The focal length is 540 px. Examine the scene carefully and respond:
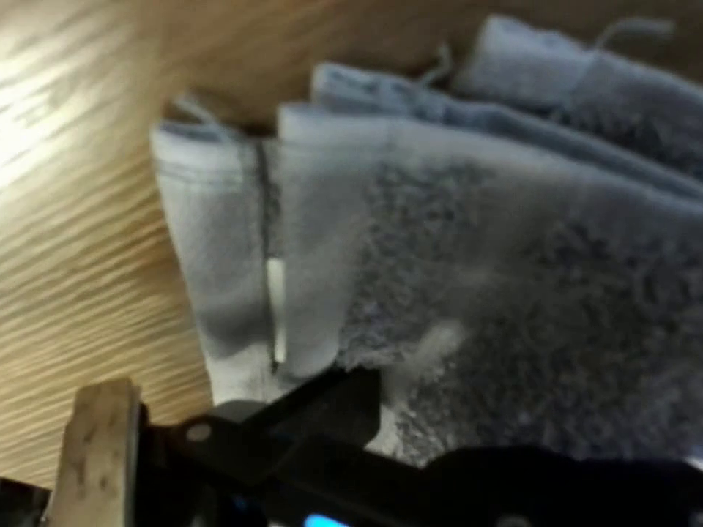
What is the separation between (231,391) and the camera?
141mm

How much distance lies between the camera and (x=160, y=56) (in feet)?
0.279

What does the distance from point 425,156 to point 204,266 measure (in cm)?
5.0

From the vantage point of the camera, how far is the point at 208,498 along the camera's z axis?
90 millimetres

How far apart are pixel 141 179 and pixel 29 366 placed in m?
0.072

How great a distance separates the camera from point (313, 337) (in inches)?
4.86

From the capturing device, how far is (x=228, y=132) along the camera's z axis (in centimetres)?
9.3

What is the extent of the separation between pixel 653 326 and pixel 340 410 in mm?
65

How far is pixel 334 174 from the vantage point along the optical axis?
9.5cm

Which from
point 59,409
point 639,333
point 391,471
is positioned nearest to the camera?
point 391,471

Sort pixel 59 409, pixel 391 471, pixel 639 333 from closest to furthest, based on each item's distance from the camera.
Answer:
pixel 391 471
pixel 639 333
pixel 59 409

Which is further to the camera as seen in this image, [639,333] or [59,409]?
[59,409]

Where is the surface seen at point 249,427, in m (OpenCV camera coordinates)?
(-0.019, 0.031, 0.103)

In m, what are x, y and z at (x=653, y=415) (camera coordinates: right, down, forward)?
(0.067, 0.034, 0.114)

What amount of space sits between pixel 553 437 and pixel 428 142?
78mm

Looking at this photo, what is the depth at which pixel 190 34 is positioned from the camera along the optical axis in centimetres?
8.3

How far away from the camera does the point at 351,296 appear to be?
114mm

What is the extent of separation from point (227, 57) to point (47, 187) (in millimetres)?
43

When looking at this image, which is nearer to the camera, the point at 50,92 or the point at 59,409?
the point at 50,92

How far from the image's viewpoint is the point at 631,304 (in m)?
0.102

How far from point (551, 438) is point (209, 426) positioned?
0.253 ft

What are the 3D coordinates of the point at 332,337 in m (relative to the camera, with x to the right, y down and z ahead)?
(-0.004, 0.017, 0.122)
